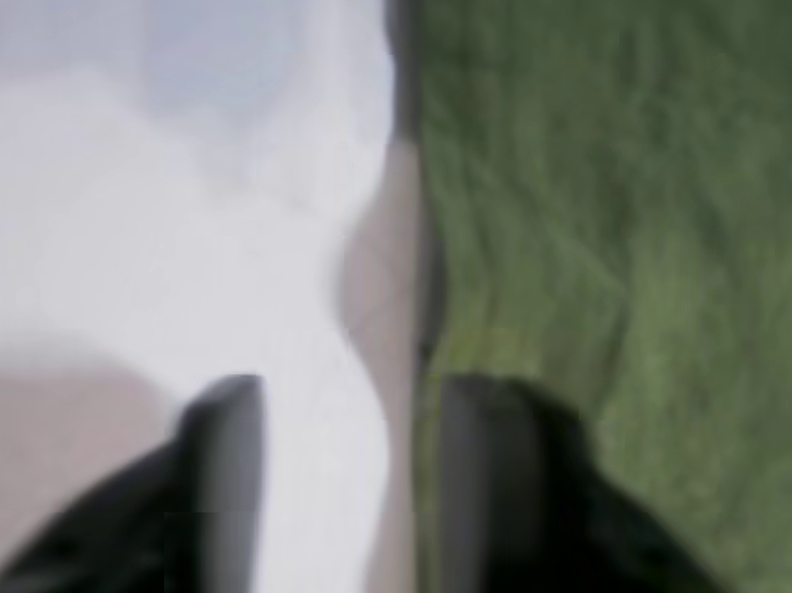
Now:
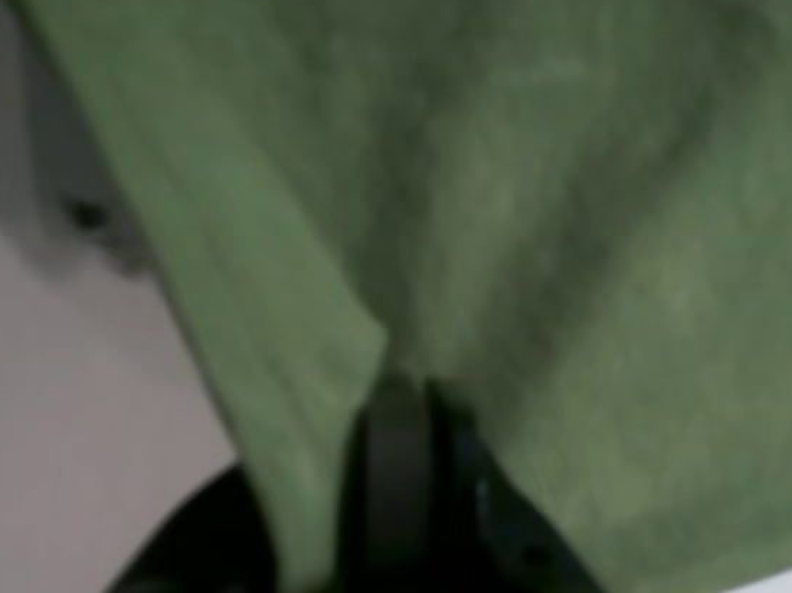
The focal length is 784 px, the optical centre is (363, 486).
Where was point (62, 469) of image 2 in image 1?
[377, 556]
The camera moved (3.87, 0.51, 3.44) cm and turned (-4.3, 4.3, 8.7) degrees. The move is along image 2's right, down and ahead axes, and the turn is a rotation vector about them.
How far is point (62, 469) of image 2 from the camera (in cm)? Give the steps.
Same point in image 1: (377, 556)
Lens distortion: small
Corrected for the turn = (377, 556) rotated by (4.3, -4.3, -8.7) degrees = (324, 499)
Shift in x = 324 − 62 = 262 px
Pixels from centre = 324 − 363 = -39 px
Depth = (focal length × move right − pixels from centre × move ahead) / shift = (784 × 3.87 − (-39) × 3.44) / 262 = (3034.08 − (-134.16)) / 262 = 3168.24 / 262 = 12.1 cm
